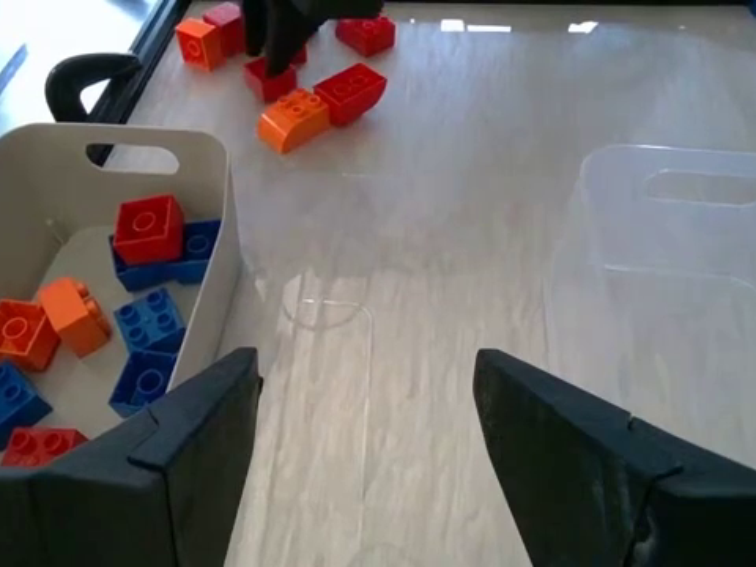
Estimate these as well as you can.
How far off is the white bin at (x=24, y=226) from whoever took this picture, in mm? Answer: 304
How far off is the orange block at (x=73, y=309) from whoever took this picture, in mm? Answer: 271
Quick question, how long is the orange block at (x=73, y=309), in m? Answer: 0.043
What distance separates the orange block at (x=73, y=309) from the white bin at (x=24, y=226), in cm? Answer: 7.4
